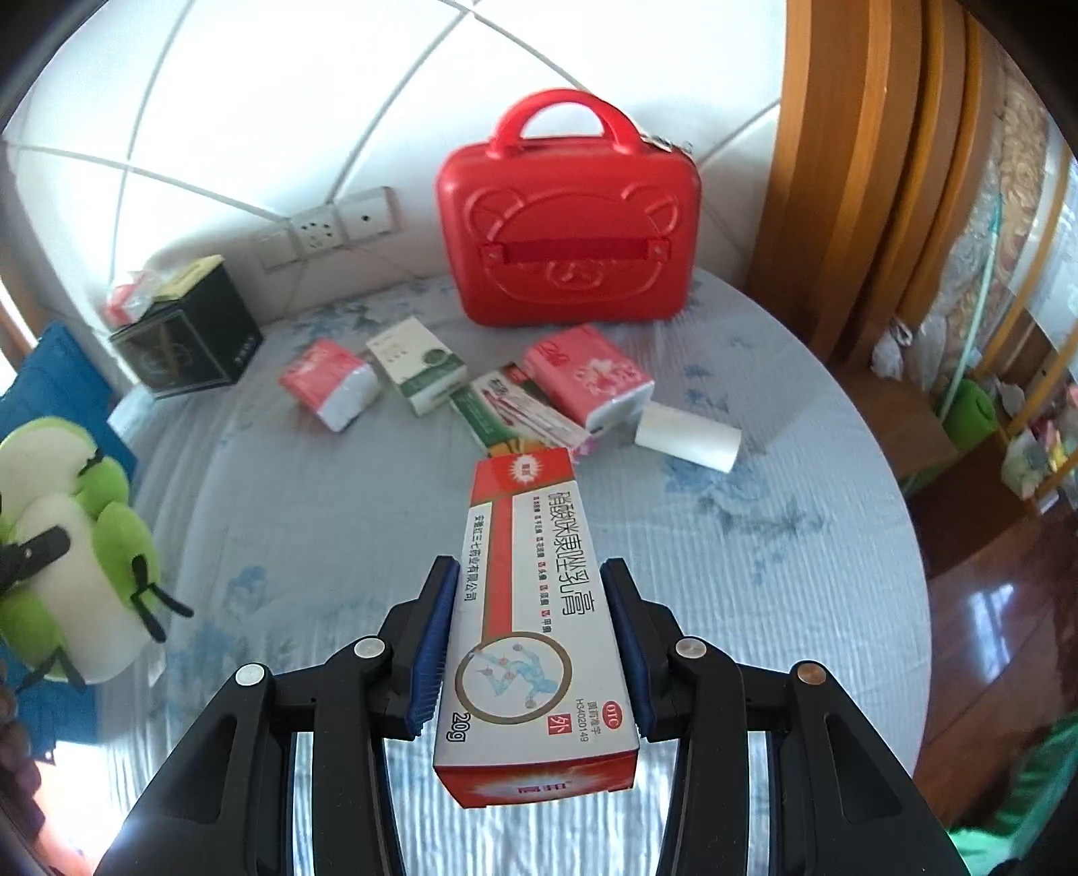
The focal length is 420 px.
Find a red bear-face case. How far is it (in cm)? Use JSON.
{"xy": [564, 222], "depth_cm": 37.8}
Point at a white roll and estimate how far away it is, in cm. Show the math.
Position in the image: (688, 437)
Edge pixels: (681, 459), (695, 414)
Apparent size = sqrt((695 - 681)^2 + (459 - 414)^2) = 47 px
Actual size ≈ 4.4 cm
Distance = focal length * actual size / apparent size = 420 * 4.4 / 47 = 39.3 cm
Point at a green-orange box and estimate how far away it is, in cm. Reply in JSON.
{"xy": [519, 418], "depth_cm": 39.9}
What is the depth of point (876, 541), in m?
0.314
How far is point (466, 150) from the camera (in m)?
0.365
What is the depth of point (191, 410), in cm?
52.1
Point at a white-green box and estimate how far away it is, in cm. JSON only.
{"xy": [418, 363], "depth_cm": 45.5}
